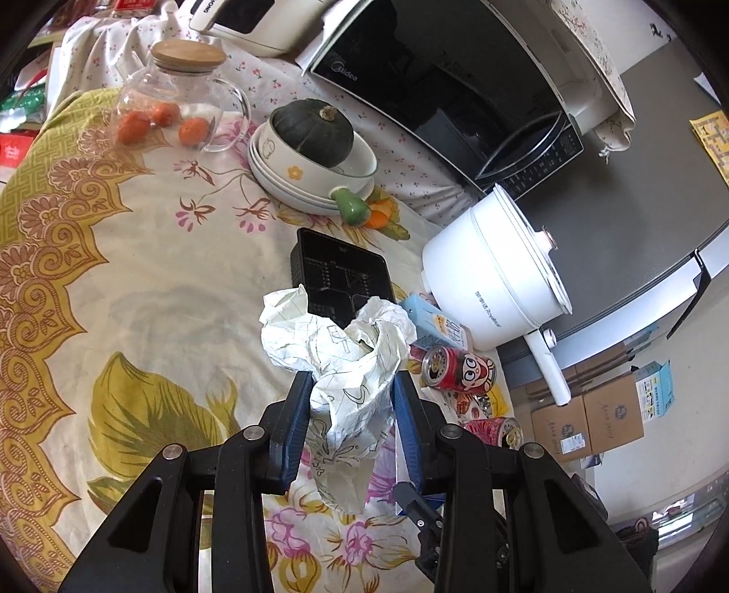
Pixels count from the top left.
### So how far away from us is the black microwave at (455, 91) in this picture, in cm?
29.6 cm

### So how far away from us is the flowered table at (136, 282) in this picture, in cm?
16.4 cm

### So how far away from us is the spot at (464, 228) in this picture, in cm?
36.3 cm

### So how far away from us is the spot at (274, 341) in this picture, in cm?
11.4 cm

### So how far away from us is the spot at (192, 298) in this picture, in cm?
19.3 cm

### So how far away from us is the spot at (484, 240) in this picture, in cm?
33.4 cm

